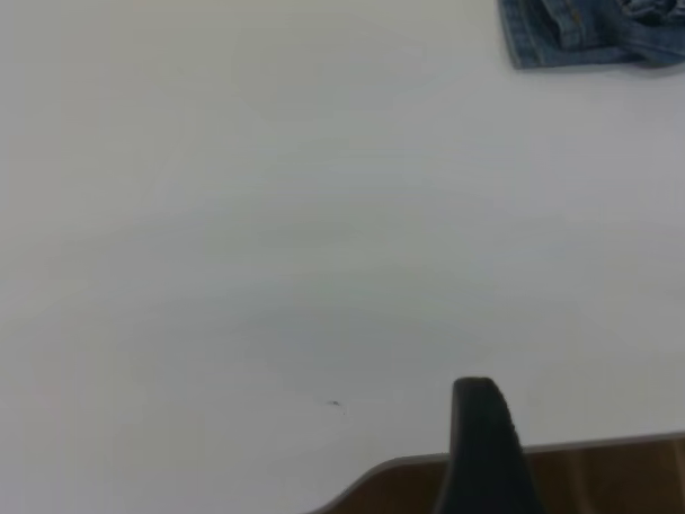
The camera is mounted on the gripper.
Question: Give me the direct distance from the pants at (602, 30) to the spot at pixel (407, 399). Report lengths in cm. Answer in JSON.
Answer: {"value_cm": 29.5}

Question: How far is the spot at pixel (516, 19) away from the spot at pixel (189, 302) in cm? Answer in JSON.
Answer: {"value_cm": 30.5}

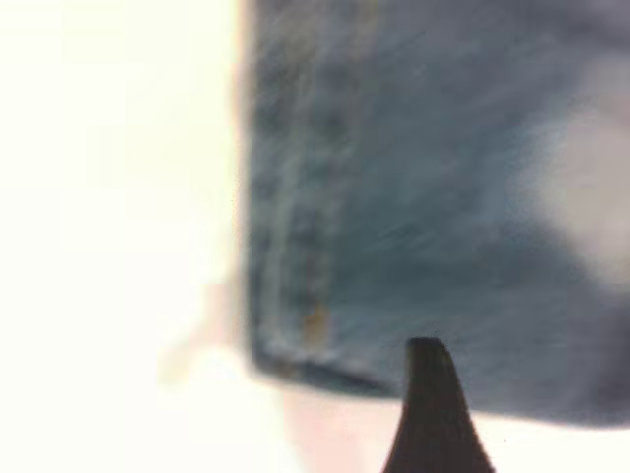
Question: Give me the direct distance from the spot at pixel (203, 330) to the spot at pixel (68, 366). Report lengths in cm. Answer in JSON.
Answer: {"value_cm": 5.5}

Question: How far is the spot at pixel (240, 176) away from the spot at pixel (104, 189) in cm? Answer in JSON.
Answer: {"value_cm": 5.3}

